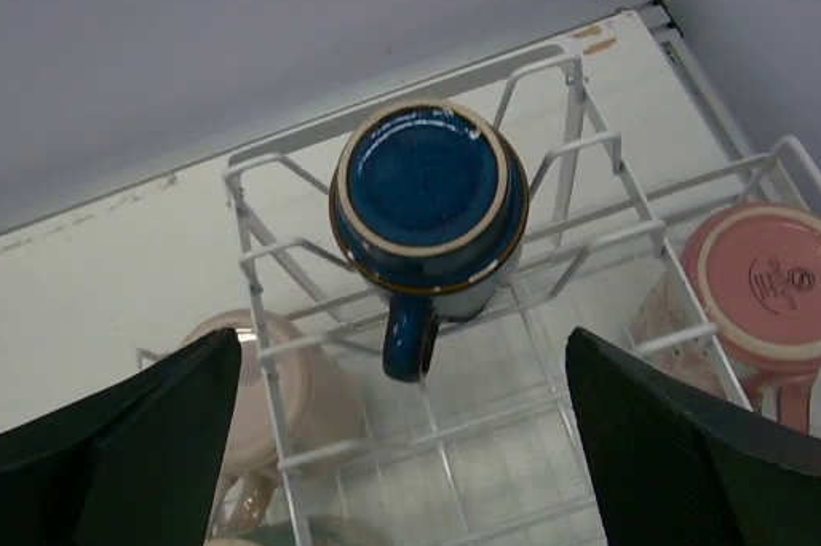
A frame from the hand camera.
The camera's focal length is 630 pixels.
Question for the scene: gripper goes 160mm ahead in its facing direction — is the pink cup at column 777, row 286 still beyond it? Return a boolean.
False

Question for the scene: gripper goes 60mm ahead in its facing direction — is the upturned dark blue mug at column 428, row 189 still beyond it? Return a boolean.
False

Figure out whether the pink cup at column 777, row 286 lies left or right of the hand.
Right.

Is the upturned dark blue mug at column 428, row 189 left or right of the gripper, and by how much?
8mm right.

